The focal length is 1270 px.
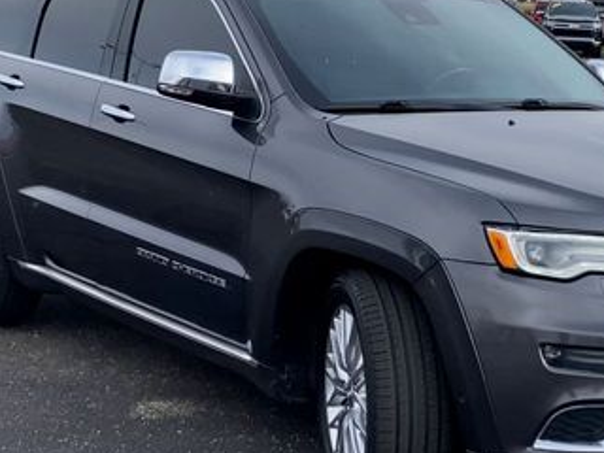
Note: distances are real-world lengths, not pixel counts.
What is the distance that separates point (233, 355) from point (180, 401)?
86cm

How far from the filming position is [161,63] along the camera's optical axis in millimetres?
5039

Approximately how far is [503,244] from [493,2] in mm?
2429

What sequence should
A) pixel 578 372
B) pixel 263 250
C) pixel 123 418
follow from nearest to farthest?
pixel 578 372 < pixel 263 250 < pixel 123 418

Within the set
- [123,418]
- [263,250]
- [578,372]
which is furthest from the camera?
[123,418]

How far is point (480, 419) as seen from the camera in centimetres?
354

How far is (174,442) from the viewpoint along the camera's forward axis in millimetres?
4787

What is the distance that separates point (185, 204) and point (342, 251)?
939 millimetres

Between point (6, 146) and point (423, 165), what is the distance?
8.64ft

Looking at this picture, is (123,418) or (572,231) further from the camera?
(123,418)

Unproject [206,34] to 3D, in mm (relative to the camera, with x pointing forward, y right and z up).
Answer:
(4881, -361, 729)

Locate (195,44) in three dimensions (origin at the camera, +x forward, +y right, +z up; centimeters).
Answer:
(492, -41, 70)

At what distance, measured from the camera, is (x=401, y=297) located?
3.78 m

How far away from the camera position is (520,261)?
11.4 feet

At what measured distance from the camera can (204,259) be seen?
14.9ft

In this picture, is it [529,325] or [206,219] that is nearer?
[529,325]

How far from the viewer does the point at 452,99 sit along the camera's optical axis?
15.2 ft

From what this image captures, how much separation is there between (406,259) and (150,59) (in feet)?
6.16

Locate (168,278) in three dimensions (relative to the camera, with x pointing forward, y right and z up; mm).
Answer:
(4761, -491, -192)

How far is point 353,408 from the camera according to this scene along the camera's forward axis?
158 inches

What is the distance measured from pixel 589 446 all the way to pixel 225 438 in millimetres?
1731

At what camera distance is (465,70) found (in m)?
4.87
